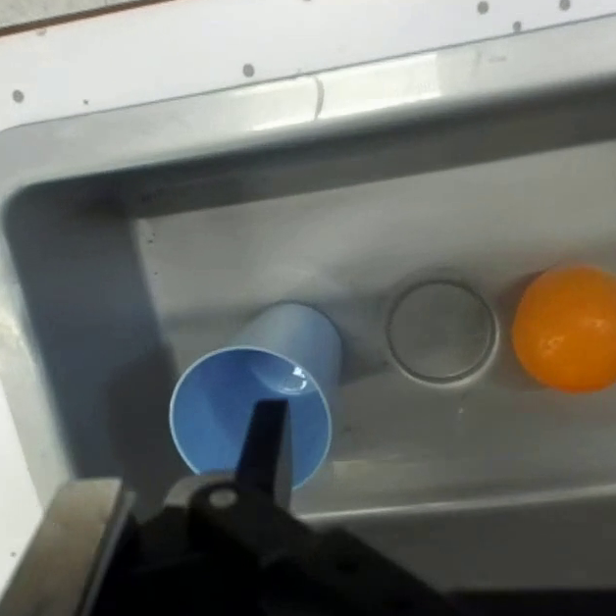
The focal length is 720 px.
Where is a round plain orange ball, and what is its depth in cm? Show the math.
Position in the image: (578, 329)
Edge pixels: (562, 391), (596, 268)
Span in the image = sqrt((596 - 562)^2 + (391 - 268)^2) = 128 px
Actual span ≈ 4.0 cm
Distance = focal length * actual span / span in the image = 720 * 4.0 / 128 = 22.5 cm
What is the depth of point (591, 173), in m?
0.238
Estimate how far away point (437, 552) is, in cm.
26.1
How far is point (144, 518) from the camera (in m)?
0.252
